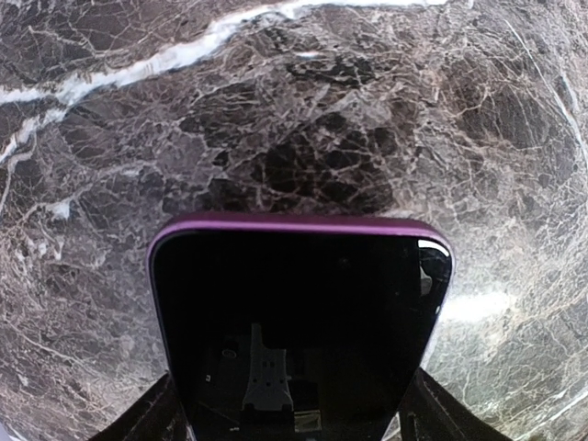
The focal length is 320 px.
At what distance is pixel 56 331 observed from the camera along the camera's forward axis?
10.1 centimetres

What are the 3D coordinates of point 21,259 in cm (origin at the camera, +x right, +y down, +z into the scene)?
(-10.5, 1.5, 9.4)

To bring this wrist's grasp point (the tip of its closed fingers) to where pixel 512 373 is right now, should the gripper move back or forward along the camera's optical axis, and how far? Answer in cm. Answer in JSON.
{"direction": "forward", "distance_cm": 1.8}

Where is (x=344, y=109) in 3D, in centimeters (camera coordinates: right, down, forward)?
(1.6, -3.2, 8.5)

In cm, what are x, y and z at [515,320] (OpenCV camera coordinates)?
(9.6, 4.1, 10.3)

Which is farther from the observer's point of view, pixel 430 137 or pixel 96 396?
pixel 96 396

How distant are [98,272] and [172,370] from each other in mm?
43

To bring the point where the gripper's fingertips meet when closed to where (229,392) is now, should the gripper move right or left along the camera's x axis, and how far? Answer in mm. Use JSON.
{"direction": "left", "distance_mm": 20}

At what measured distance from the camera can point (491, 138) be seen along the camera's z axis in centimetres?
8.6

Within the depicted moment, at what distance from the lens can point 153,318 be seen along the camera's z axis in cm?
9.9

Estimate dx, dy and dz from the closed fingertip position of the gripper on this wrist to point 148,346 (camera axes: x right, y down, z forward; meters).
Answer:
(-0.053, -0.008, 0.010)

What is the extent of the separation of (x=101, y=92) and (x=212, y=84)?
3.7 cm

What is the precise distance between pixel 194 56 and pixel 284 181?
0.05 metres

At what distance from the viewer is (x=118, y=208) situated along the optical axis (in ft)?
0.29

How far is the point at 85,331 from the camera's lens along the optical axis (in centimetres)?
10.1

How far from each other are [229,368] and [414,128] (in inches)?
3.50

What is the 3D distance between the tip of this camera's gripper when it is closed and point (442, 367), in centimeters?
6.2

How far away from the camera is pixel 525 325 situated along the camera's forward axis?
10.4 centimetres

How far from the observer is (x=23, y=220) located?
0.296ft

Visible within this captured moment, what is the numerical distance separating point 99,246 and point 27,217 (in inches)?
1.42

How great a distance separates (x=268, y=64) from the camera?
8.1 cm

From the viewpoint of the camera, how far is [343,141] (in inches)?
3.41

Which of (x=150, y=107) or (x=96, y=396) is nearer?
(x=150, y=107)

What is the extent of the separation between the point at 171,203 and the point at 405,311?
2.92 inches

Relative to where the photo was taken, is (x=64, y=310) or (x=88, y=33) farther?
(x=64, y=310)
